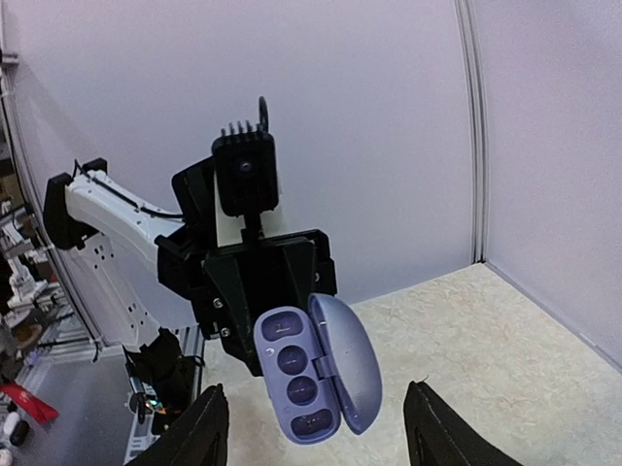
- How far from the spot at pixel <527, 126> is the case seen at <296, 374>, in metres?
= 0.661
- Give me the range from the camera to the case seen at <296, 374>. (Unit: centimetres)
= 13.0
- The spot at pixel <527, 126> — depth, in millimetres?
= 546
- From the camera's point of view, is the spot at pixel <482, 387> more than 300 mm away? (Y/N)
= Y.
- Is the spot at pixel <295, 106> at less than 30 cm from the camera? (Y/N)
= N.
